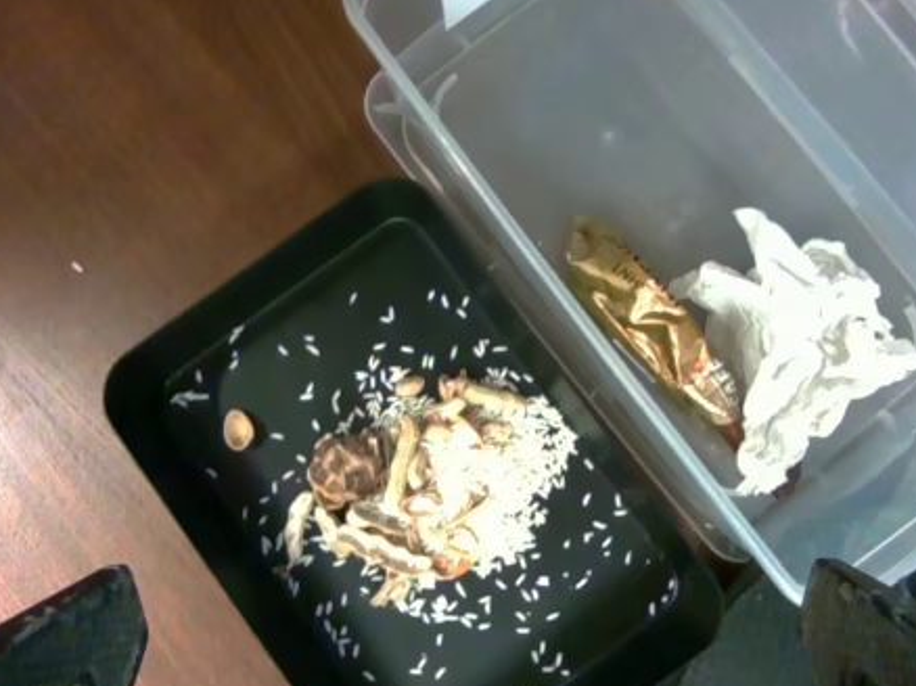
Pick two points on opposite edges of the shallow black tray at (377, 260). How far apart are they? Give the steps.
True span ≈ 20.0 cm
Edges: (249, 623), (572, 388)
Span in pixels = √((572 − 249)² + (623 − 388)²) = 399 px
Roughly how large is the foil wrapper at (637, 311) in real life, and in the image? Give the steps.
True span ≈ 12.3 cm
Edges: (571, 236), (741, 429)
Span in pixels = √((741 − 571)² + (429 − 236)²) = 257 px
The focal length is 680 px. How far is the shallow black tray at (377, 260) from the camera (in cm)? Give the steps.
Distance from the camera = focal length × true span / span in pixels = 680 × 20.0 / 399 = 34.1 cm
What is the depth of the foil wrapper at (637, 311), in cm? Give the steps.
Distance from the camera = focal length × true span / span in pixels = 680 × 12.3 / 257 = 32.5 cm
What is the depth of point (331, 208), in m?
0.335
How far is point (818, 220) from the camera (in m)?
0.360
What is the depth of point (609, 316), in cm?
34.1
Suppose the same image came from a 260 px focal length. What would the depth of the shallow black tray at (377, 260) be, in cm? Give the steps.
Distance from the camera = focal length × true span / span in pixels = 260 × 20.0 / 399 = 13.0 cm
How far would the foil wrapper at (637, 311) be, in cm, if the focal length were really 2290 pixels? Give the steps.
Distance from the camera = focal length × true span / span in pixels = 2290 × 12.3 / 257 = 109.6 cm
